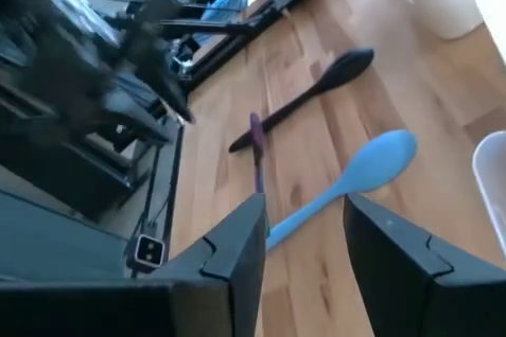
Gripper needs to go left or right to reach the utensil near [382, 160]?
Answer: right
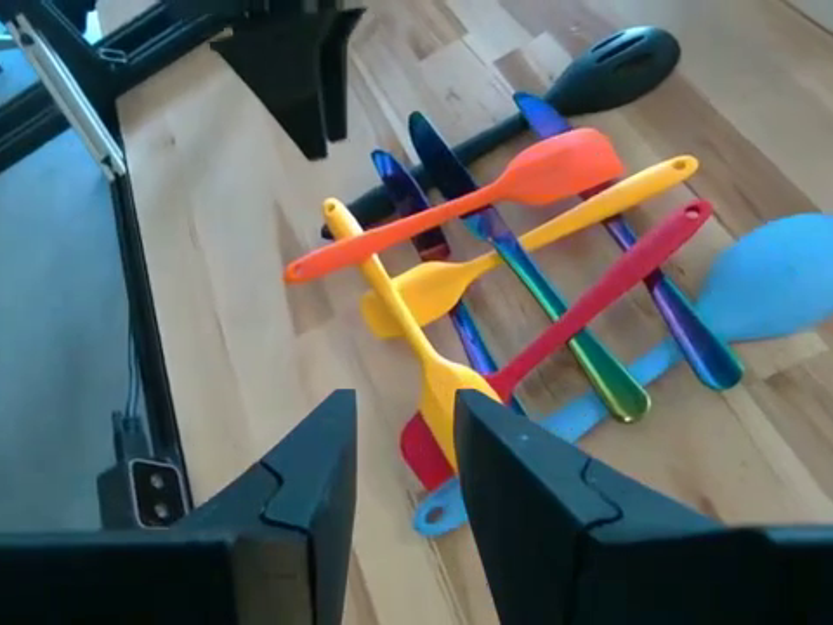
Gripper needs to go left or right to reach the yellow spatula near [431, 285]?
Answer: right
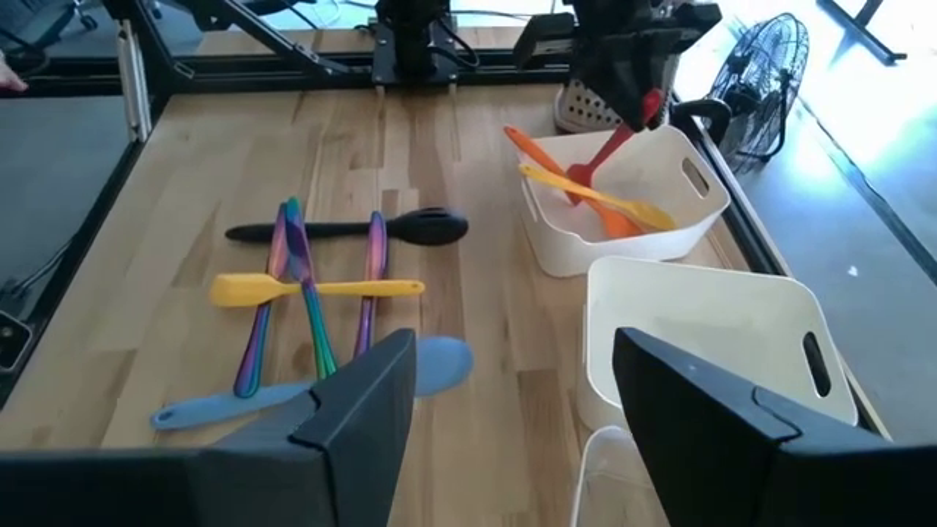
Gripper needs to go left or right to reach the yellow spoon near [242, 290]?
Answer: left
